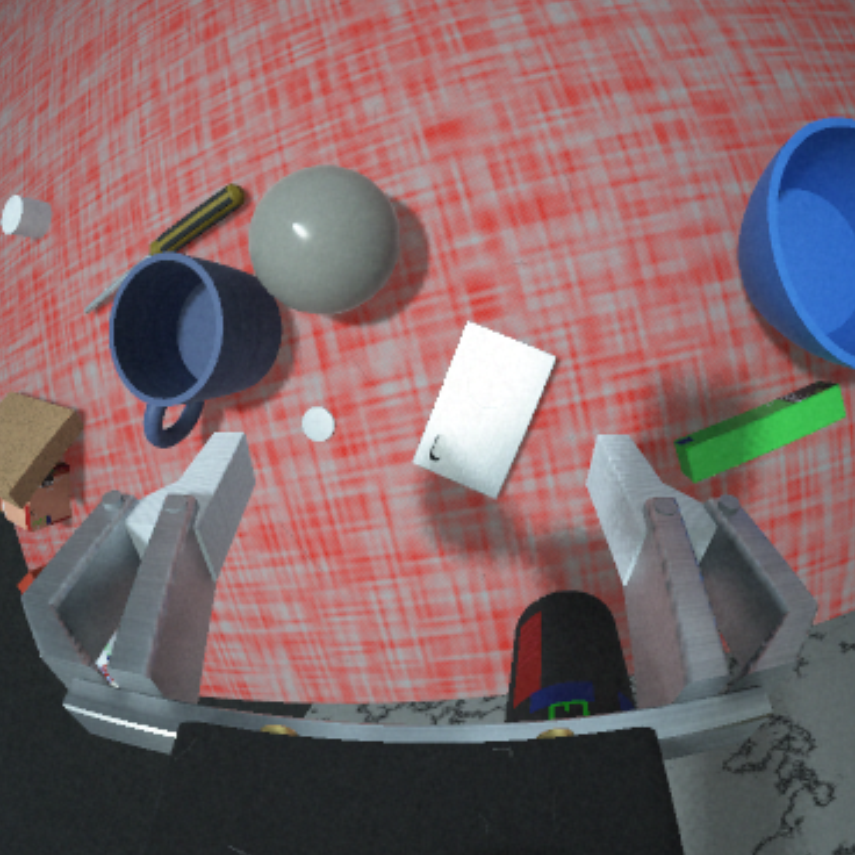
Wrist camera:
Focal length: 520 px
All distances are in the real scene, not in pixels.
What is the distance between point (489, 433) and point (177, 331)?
0.179 m.
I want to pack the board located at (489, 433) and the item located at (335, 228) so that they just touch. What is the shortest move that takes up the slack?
0.040 m.
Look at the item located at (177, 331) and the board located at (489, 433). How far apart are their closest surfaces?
0.087 m.
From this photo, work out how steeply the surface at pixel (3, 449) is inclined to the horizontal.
52°.
